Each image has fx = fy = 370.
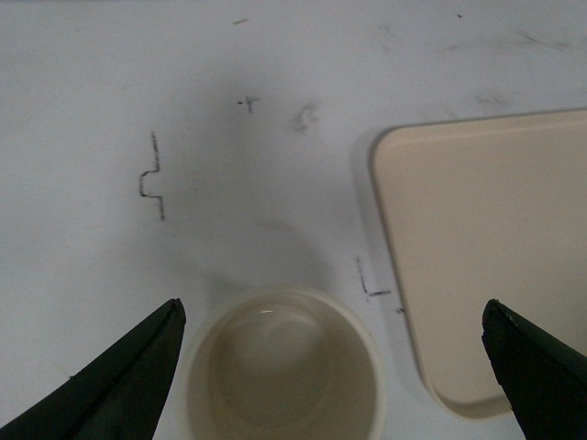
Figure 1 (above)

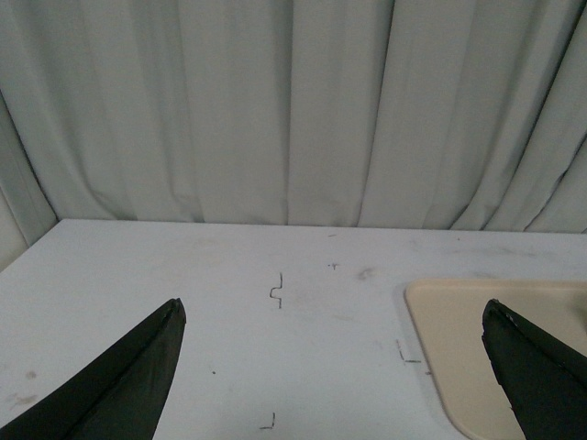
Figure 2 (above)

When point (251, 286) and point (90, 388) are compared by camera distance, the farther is point (251, 286).
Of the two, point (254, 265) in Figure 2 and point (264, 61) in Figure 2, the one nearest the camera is point (264, 61) in Figure 2.
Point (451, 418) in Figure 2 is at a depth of 332 mm.
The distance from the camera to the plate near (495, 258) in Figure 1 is 279 mm.
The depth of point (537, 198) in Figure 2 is 561 mm.
